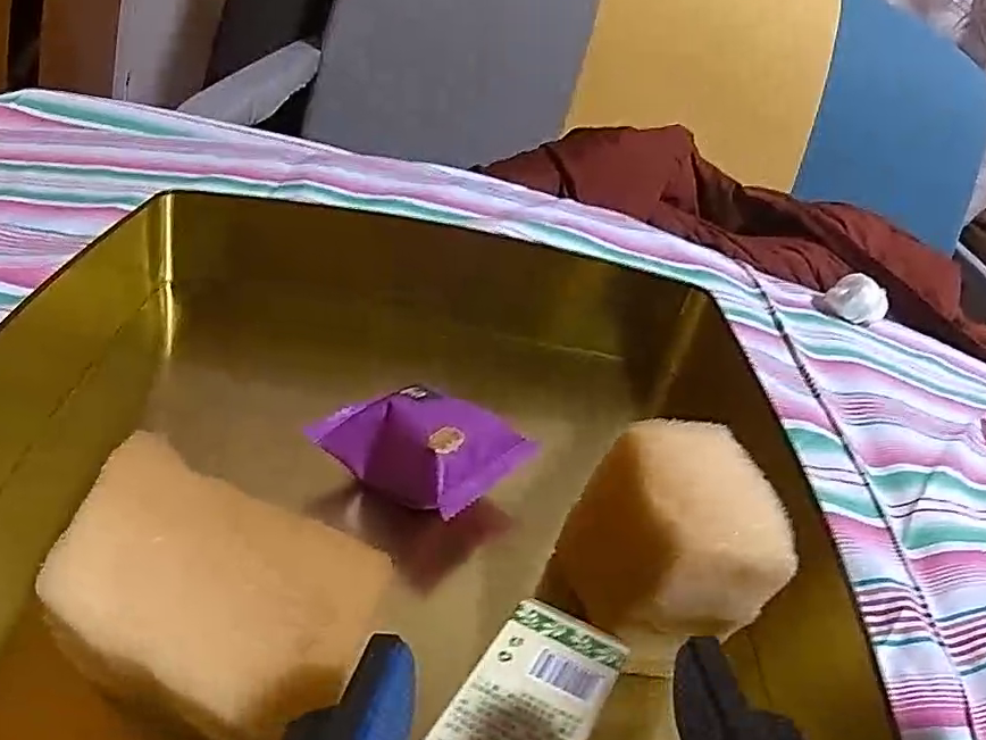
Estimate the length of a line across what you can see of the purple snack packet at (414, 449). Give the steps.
Actual size ≈ 3.9 cm
Endpoints: (390, 497), (443, 395)
Size in pixels = √((443 − 390)² + (497 − 395)²) = 115 px
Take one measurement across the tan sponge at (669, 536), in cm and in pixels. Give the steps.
Actual size ≈ 6.1 cm
Endpoints: (595, 468), (757, 615)
Size in pixels = √((757 − 595)² + (615 − 468)²) = 219 px
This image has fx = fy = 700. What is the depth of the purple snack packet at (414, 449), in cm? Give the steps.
Depth = focal length × actual size ÷ size in pixels = 700 × 3.9 ÷ 115 = 23.7 cm
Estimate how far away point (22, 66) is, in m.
0.714
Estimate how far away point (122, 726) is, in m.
0.152
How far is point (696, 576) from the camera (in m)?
0.168
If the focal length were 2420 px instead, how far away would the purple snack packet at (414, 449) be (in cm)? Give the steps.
Depth = focal length × actual size ÷ size in pixels = 2420 × 3.9 ÷ 115 = 82.1 cm
